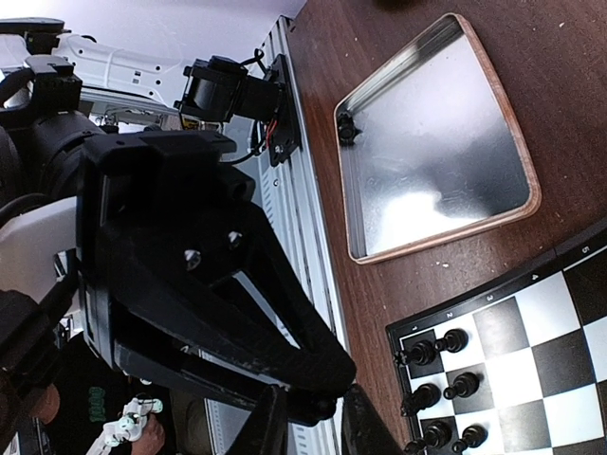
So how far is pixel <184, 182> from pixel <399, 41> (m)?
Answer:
Approx. 0.269m.
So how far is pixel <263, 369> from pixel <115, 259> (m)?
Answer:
Approx. 0.052m.
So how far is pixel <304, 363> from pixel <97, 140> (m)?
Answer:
Approx. 0.091m.
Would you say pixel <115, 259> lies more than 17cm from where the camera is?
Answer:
No.
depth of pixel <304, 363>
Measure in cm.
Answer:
Approx. 9.0cm.
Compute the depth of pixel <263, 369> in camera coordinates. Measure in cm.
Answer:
Approx. 8.5cm.
